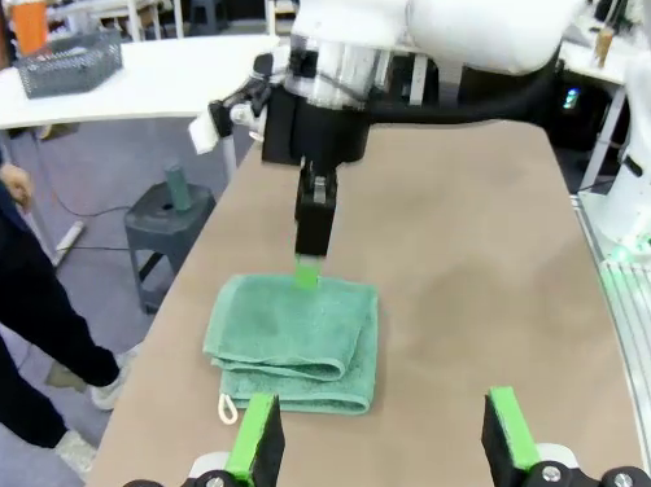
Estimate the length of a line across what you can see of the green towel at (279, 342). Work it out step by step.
Real size: about 19.5 cm
Endpoints: (205, 338), (376, 348)
Size in pixels = sqrt((376 - 205)^2 + (348 - 338)^2) = 171 px
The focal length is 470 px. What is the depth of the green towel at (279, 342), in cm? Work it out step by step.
Depth = focal length * real size / size in pixels = 470 * 19.5 / 171 = 53.6 cm
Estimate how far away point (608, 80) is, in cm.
169.5
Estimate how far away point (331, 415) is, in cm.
48.1
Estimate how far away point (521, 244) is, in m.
0.70
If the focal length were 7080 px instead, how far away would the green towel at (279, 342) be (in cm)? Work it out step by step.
Depth = focal length * real size / size in pixels = 7080 * 19.5 / 171 = 807.4 cm
